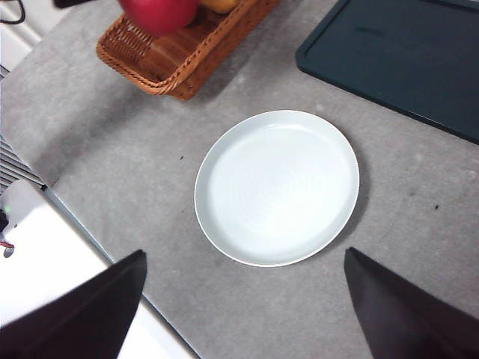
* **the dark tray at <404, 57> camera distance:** 395 mm
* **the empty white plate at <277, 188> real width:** 185 mm
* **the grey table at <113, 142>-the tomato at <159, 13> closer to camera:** The tomato
